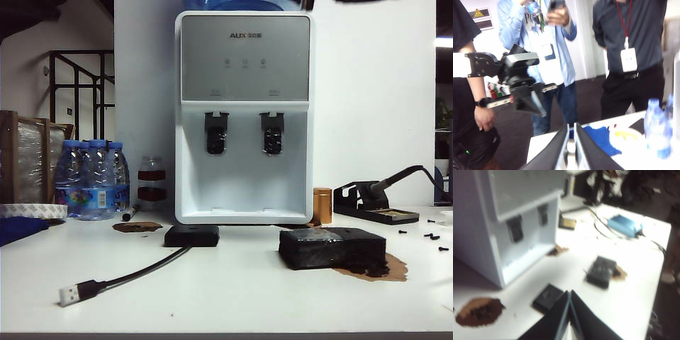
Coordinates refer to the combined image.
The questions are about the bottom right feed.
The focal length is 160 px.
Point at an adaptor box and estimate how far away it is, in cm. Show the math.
Location: (547, 298)
Edges: (538, 310), (556, 287)
Apparent span = √((556 − 538)² + (310 − 287)²) = 29 px
Actual span ≈ 7.1 cm
Depth = focal length × actual span / apparent span = 160 × 7.1 / 29 = 39.2 cm
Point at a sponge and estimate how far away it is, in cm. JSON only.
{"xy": [602, 271], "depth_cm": 49.0}
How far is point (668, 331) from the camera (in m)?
1.149
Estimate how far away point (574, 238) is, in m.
0.653
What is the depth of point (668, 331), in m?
1.143
